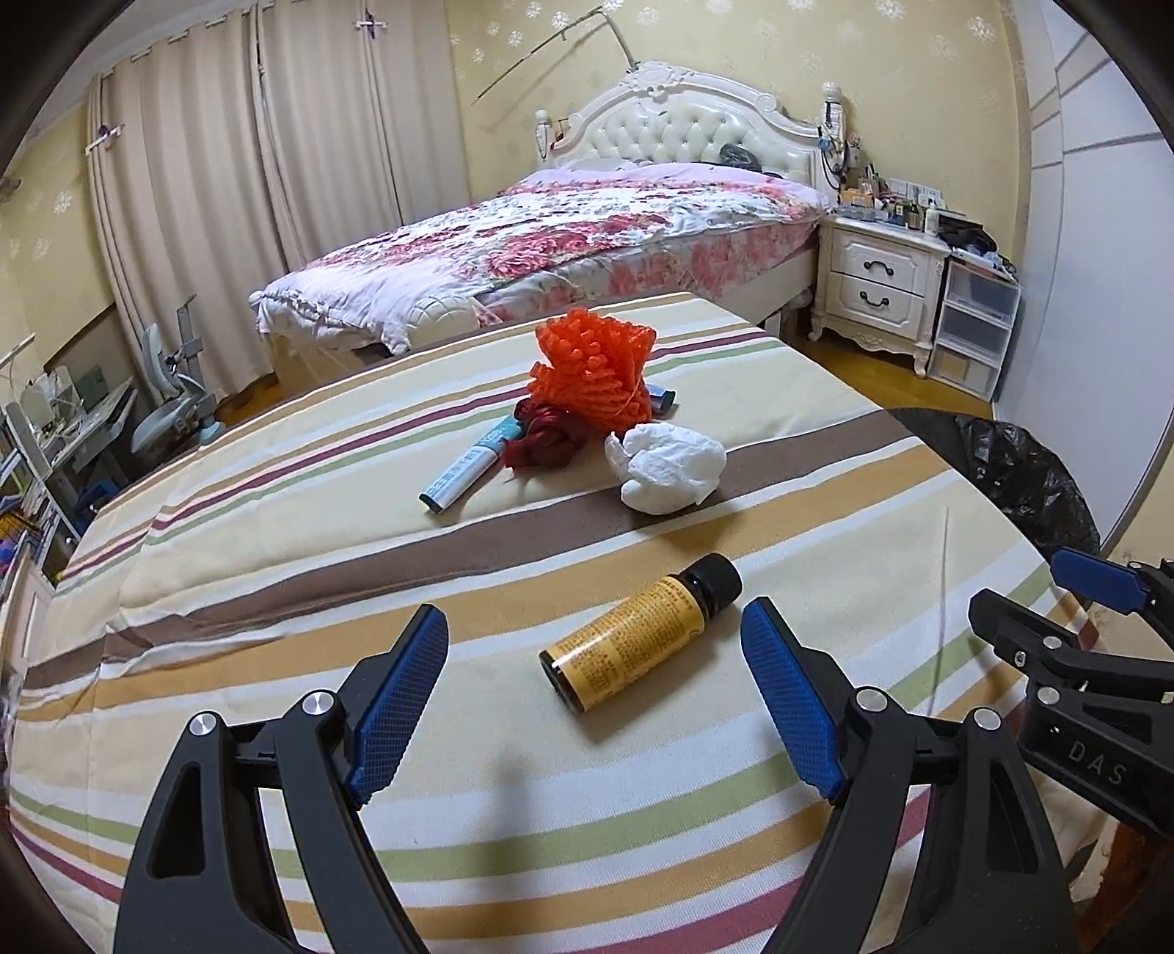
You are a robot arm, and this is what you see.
The striped worktop at <294, 588> and the tube at <467, 470> are 109 mm apart.
The white paper wad at <665, 467> is approximately 46 mm in width.
Comparing the striped worktop at <294, 588> and the small bottle at <640, 643>, the smaller distance from the camera belongs to the small bottle.
From the lens, the dark red scrap at <547, 441> is about 209 mm away.
